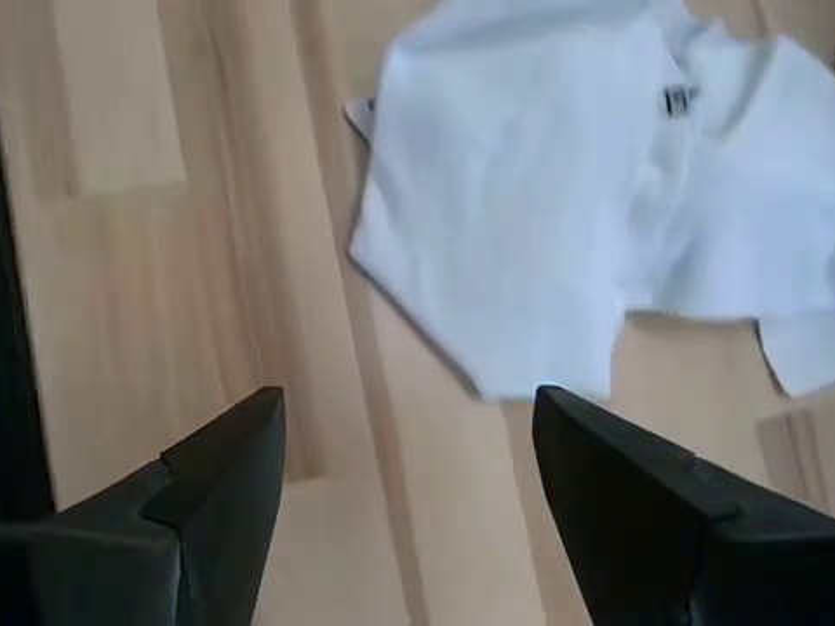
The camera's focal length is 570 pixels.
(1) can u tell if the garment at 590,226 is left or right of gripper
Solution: right
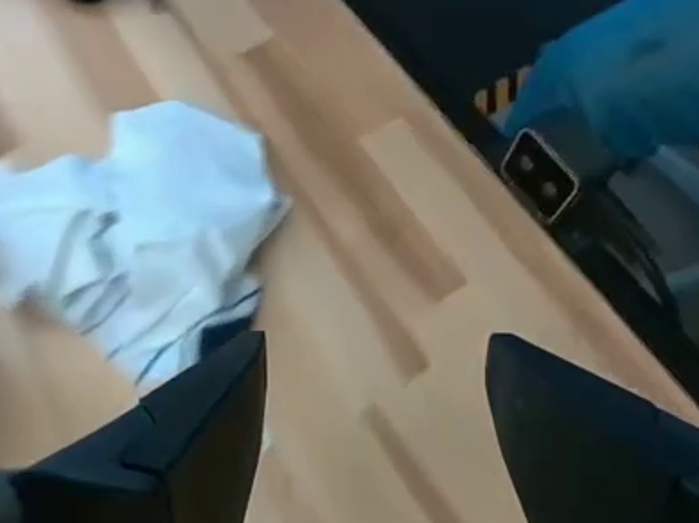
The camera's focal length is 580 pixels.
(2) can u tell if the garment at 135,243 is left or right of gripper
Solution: left
